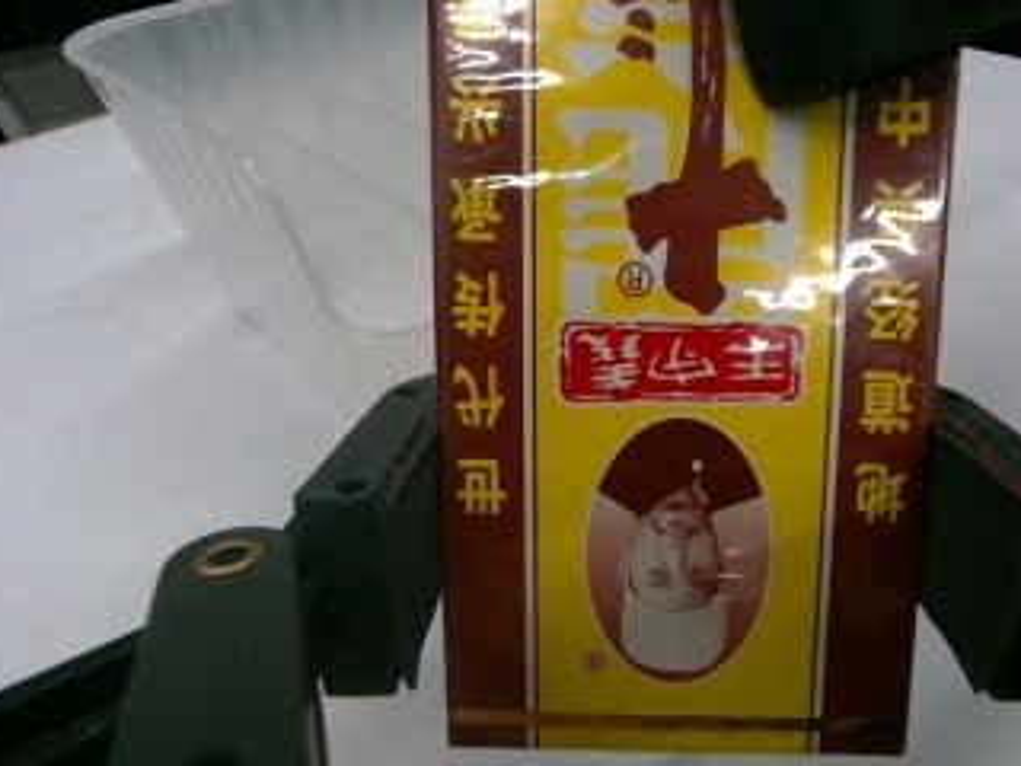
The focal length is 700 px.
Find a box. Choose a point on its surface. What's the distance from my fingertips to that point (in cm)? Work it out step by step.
Where the fingertips would meet: pixel (662, 429), depth ~ 11.4 cm
Box: pixel (678, 397), depth ~ 7.9 cm
Ahead = object depth - fingertip depth = 7.9 - 11.4 = -3.5 cm
Right of the fingertips ~ -0.1 cm
Down from the fingertips ~ -0.6 cm
Straight-line distance = sqrt(ahead**2 + right**2 + down**2) = sqrt((-3.5)**2 + (-0.1)**2 + (-0.6)**2) = 3.6 cm
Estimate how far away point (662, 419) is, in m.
0.08
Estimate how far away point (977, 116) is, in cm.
36.4
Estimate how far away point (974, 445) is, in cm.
7.5
